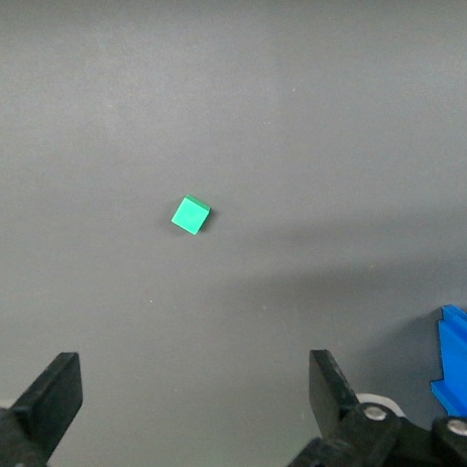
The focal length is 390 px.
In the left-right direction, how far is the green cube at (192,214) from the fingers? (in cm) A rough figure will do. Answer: left: 3 centimetres
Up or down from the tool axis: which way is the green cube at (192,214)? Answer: up
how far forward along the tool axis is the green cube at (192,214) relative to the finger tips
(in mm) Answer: 352 millimetres
